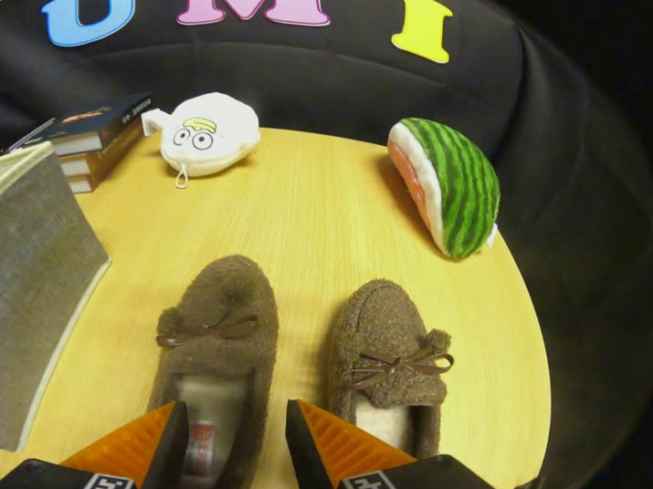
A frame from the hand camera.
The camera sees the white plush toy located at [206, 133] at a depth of 14.9 inches.
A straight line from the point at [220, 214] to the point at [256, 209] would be 1.9 inches long.
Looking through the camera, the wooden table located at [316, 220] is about 15.3 inches away.
